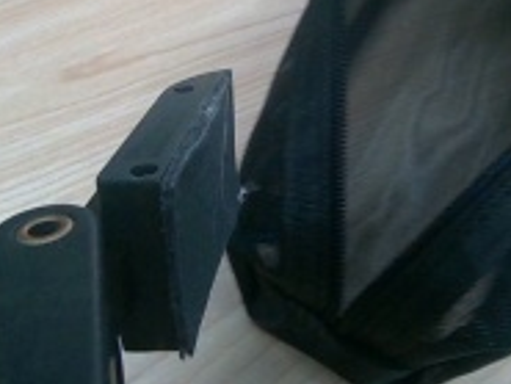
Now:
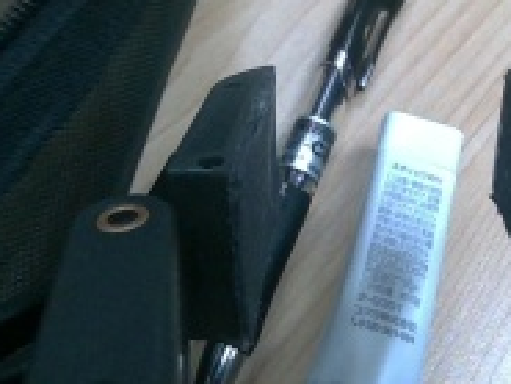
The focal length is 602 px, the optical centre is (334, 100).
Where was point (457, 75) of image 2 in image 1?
out of view
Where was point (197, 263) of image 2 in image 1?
on the gripper
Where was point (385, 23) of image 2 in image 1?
out of view
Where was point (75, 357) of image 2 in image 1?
on the gripper
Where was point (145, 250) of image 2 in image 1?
on the gripper
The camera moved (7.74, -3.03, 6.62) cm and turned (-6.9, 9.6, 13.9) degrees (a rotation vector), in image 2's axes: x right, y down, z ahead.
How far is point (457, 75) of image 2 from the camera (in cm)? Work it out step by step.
Same point in image 1: out of view, so can't triangulate
Depth by eye: about 17.7 cm
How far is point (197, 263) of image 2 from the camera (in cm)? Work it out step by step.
Same point in image 1: it moves with the camera, so can't triangulate
Depth by eye: about 7.6 cm
